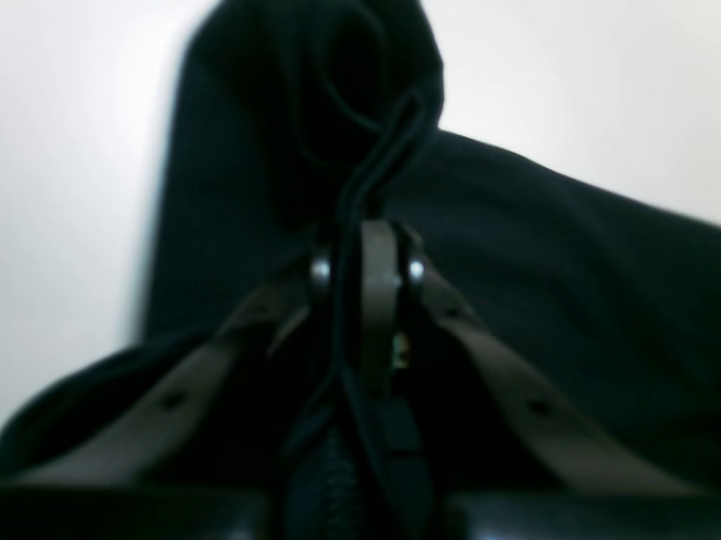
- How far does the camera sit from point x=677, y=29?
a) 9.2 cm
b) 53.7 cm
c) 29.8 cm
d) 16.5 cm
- c)
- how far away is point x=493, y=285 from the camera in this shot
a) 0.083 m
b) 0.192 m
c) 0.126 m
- b)
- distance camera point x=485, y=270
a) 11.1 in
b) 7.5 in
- b)
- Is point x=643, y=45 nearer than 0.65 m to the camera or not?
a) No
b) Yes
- b)
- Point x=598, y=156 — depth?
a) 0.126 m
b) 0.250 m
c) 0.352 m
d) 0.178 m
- b)
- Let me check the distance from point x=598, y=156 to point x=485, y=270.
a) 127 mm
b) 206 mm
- a)
